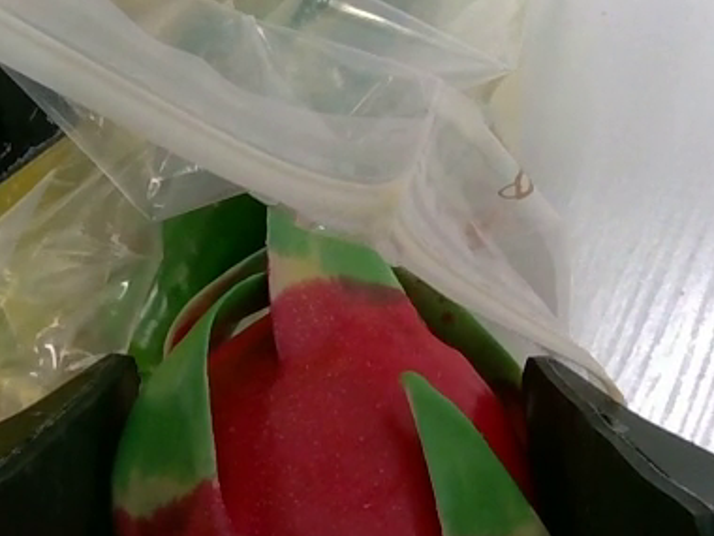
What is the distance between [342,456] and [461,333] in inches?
1.74

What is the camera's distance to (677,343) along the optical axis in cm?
18.8

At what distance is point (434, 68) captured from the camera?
0.19 metres

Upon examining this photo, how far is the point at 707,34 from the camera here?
0.18 metres

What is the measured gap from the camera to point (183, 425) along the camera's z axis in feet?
0.35

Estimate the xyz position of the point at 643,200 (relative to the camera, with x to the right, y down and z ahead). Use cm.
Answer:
(7.3, -1.7, 18.8)

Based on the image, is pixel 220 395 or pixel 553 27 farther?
pixel 553 27

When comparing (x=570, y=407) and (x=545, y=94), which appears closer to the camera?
(x=570, y=407)

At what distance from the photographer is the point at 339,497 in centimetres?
10.2

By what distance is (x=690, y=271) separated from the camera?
0.19m

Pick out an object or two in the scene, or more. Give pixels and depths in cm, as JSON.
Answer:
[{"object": "plastic red fruit", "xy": [335, 531], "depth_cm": 9.8}]

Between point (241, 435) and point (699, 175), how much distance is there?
0.14 metres

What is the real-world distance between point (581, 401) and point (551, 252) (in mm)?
82

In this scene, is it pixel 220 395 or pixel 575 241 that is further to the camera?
pixel 575 241

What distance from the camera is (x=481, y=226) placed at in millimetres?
192

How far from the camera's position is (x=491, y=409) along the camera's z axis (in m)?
0.12

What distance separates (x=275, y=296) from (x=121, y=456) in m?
0.03

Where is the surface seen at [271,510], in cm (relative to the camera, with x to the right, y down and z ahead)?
(-1.1, 3.3, 9.8)
